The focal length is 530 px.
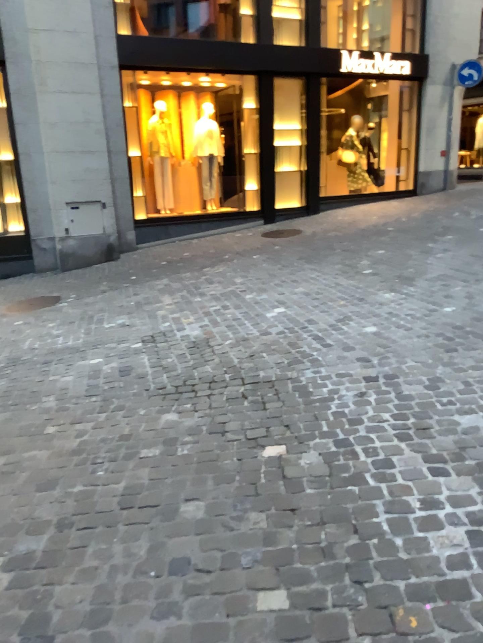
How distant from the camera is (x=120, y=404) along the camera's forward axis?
330cm

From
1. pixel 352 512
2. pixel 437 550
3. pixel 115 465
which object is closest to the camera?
pixel 437 550

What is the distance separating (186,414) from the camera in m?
3.03

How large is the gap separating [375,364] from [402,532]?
1.67 m

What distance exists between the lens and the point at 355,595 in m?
1.58

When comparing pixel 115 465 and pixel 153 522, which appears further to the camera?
pixel 115 465

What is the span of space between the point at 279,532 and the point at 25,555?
0.93 m

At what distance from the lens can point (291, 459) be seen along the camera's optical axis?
7.89ft

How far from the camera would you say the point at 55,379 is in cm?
393

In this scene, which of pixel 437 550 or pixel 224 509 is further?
pixel 224 509

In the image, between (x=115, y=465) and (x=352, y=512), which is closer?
(x=352, y=512)

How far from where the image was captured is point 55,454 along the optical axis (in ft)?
8.94

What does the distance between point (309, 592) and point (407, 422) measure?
3.99ft

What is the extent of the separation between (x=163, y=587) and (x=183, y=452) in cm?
92

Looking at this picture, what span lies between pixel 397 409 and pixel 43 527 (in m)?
1.76

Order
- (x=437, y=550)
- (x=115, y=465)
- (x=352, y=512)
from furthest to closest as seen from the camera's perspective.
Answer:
(x=115, y=465), (x=352, y=512), (x=437, y=550)

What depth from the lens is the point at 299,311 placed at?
4793 mm

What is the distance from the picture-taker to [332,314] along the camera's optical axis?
4.60 meters

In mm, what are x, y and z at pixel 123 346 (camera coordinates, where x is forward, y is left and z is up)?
(4480, 988, -272)

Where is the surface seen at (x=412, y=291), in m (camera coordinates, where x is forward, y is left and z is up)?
(4.88, -1.58, 0.21)

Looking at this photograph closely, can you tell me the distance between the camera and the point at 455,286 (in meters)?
4.84

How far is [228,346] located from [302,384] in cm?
100

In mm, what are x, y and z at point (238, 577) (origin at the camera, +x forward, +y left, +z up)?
(1691, 5, -839)
